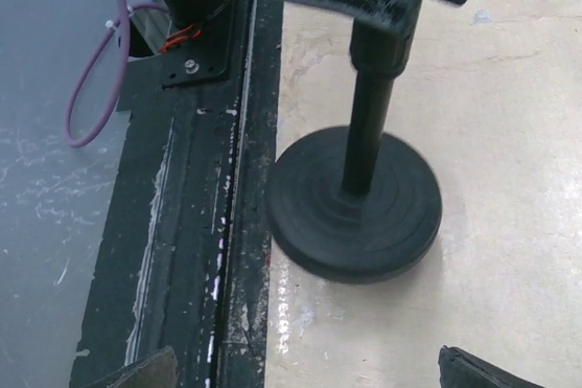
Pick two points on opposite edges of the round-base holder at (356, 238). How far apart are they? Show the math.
Actual size ≈ 10.4 cm
Edges: (266, 204), (441, 204)
Apparent size = 441 - 266 = 175 px
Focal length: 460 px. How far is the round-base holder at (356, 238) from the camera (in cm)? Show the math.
Distance = focal length * actual size / apparent size = 460 * 10.4 / 175 = 27.3 cm
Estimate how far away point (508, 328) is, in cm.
28.0
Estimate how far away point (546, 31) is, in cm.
36.3
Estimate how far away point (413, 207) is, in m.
0.265
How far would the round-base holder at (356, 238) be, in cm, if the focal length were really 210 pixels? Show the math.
Distance = focal length * actual size / apparent size = 210 * 10.4 / 175 = 12.5 cm
